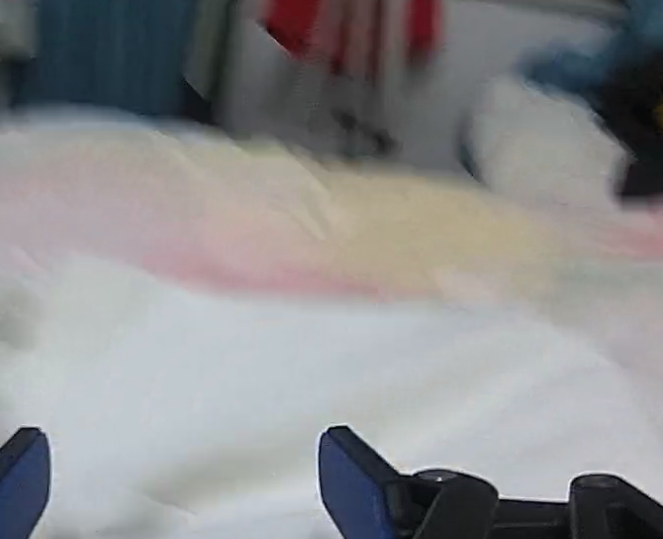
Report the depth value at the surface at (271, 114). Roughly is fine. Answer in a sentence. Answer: The depth of the surface at (271, 114) is 1.8 meters.
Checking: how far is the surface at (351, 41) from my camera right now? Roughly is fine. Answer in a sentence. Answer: The depth of the surface at (351, 41) is 1.5 meters.
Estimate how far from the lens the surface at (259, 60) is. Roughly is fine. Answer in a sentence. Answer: The distance from the camera to the surface at (259, 60) comes out to 1.8 meters.
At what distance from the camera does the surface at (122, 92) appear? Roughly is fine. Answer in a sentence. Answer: From where the picture was taken, the surface at (122, 92) is about 1.8 meters away.
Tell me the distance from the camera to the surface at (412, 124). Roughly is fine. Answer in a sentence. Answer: The estimated depth of the surface at (412, 124) from the camera is 1.7 meters.
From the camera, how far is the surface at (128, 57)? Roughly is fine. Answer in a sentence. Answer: From the viewpoint of this photo, the surface at (128, 57) is 1.8 meters away.
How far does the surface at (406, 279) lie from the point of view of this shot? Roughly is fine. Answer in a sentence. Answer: The distance from the camera to the surface at (406, 279) comes out to 0.5 meters.
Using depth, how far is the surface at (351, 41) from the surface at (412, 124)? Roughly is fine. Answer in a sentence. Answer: The segment joining the surface at (351, 41) and the surface at (412, 124) has a length of 0.3 meters.
